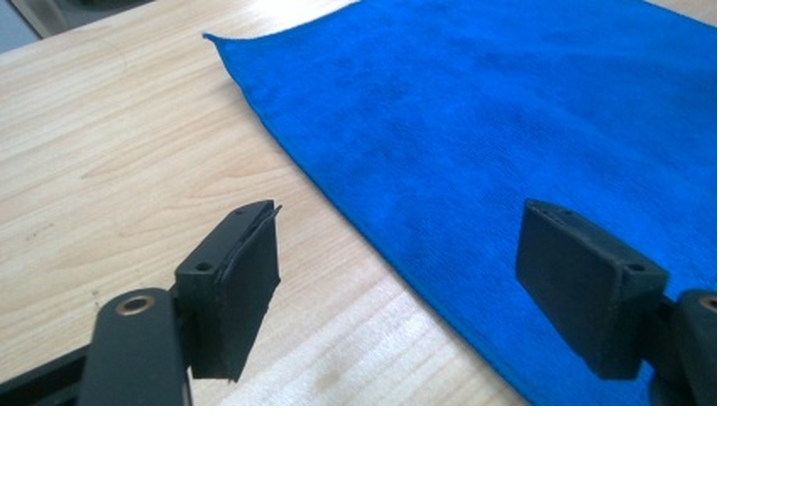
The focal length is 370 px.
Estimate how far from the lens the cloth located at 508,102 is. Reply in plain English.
Depth: 22.8 cm.

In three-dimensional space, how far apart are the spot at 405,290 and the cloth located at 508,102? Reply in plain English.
About 13.9 cm, straight-line.

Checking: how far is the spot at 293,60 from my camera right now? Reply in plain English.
26.7 cm, roughly.

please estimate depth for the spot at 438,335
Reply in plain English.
Roughly 15.5 cm.

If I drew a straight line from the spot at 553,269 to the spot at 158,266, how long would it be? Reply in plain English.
I'd say 17.4 cm.

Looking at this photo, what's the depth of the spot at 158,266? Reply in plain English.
18.1 cm.

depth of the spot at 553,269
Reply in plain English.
I'd estimate 8.6 cm.

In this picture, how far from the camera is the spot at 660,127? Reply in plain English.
It's about 21.1 cm away.

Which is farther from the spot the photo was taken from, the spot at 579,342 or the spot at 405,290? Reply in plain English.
That's the spot at 405,290.

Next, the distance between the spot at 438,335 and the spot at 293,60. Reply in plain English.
About 21.2 cm apart.

